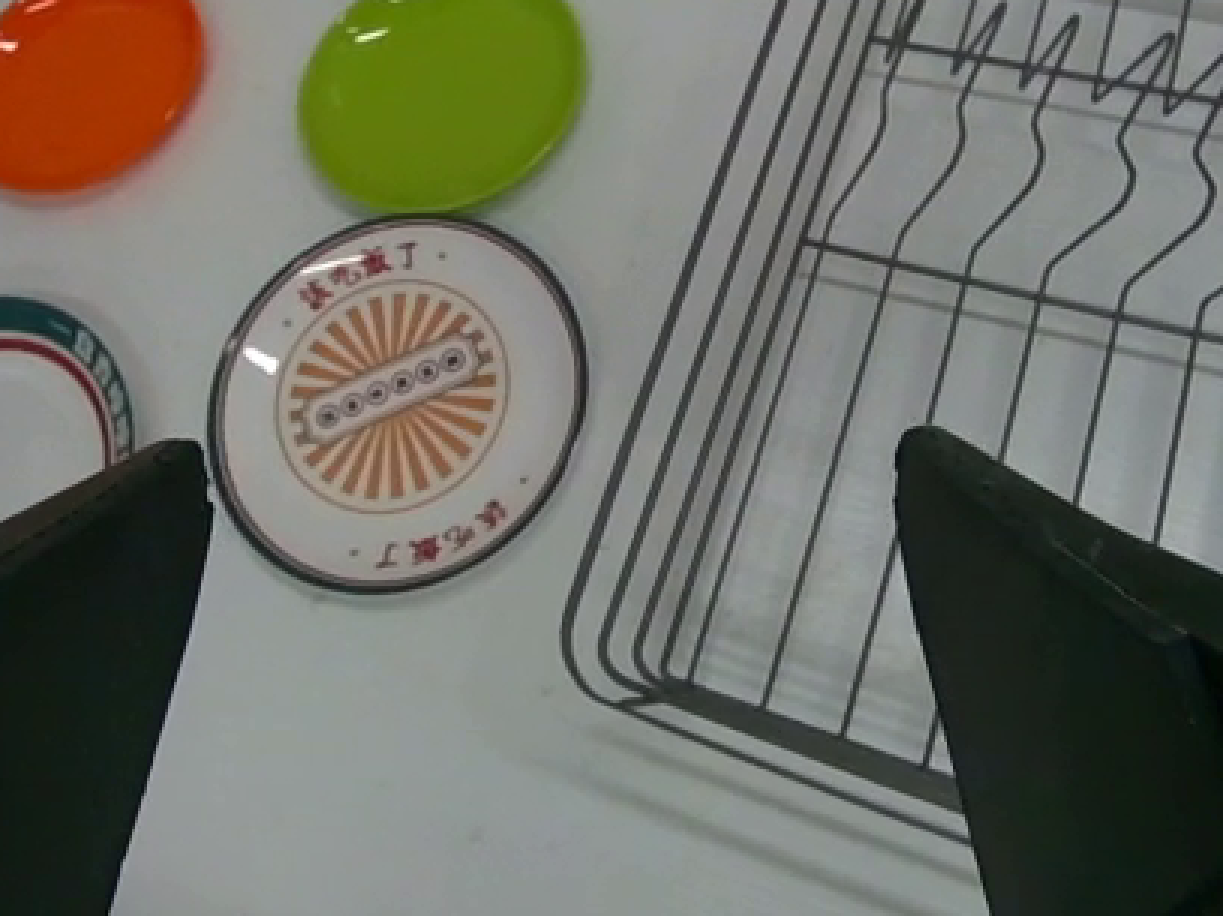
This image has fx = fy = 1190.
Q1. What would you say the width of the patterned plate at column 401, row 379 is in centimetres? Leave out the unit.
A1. 17.4

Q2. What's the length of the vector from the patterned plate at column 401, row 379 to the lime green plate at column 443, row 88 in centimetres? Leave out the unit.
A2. 15.8

